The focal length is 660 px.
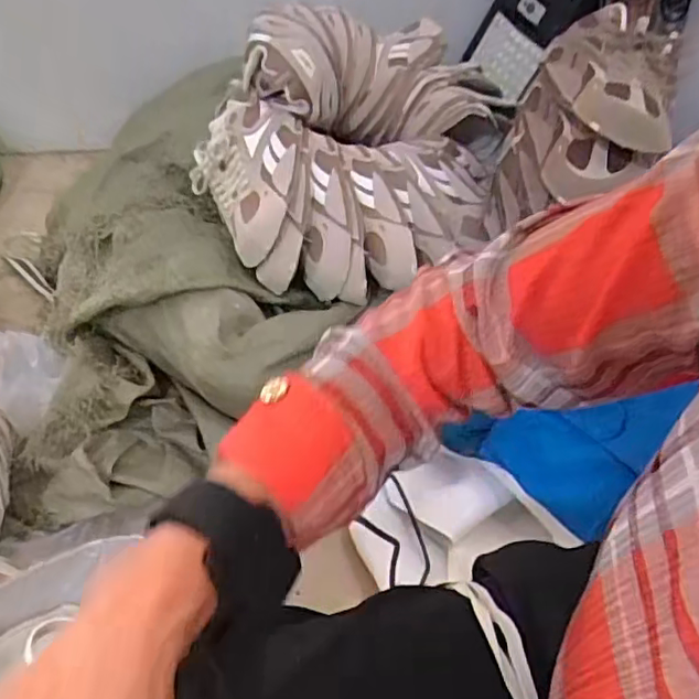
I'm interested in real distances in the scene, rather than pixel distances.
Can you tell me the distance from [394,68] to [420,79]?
4.3 cm

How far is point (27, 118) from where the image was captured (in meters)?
1.25

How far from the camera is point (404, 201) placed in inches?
33.31

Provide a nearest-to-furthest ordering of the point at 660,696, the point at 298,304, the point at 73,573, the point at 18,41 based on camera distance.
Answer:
the point at 660,696, the point at 73,573, the point at 298,304, the point at 18,41

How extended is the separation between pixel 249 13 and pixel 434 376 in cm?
77.0

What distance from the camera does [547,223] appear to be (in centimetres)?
30.0

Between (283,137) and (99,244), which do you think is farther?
(99,244)

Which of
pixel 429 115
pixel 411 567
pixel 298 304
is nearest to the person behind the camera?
pixel 411 567

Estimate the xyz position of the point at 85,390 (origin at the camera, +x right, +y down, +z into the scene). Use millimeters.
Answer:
(-328, 51, 802)

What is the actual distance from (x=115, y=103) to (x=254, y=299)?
0.64m

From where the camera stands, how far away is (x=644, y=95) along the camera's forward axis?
694 mm

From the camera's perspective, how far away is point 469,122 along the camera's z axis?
0.99 m

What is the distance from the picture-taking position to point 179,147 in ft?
3.51

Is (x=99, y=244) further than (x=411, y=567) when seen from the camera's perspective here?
Yes

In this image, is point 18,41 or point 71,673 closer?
point 71,673

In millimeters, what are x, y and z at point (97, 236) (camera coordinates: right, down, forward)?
(-351, -157, 904)

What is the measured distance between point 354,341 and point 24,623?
32.7 centimetres

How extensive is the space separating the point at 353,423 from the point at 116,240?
698 mm

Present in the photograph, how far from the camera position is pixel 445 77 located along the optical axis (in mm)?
981

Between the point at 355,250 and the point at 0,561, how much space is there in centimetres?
51.9

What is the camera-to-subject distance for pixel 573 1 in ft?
3.88

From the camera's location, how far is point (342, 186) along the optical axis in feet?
2.71

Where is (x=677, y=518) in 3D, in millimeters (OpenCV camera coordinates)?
(107, 55, 219)
